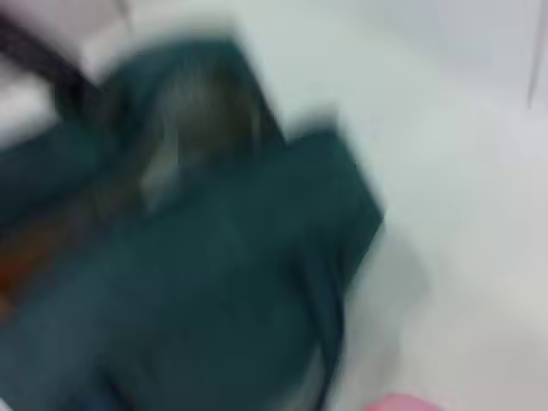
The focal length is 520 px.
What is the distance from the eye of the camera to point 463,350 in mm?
339

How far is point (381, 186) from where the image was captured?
17.90 inches

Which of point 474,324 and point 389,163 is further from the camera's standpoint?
point 389,163

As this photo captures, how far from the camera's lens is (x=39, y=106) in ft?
2.279

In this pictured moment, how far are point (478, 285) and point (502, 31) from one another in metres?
0.213

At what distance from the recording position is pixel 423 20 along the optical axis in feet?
1.639

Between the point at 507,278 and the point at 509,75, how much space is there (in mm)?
189

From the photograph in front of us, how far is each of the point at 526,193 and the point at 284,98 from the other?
0.884ft

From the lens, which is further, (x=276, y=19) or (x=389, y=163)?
(x=276, y=19)

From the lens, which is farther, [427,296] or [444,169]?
[444,169]

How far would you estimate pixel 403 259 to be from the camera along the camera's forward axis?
0.397 m

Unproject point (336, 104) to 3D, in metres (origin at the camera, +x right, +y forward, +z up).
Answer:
(0.060, 0.540, 0.107)

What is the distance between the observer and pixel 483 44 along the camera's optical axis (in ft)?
1.499

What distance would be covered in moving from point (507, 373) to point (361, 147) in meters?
0.240

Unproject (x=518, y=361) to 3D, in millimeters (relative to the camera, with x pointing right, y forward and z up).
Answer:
(151, 331, -98)

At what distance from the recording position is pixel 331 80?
0.566 meters

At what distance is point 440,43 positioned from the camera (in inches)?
19.73
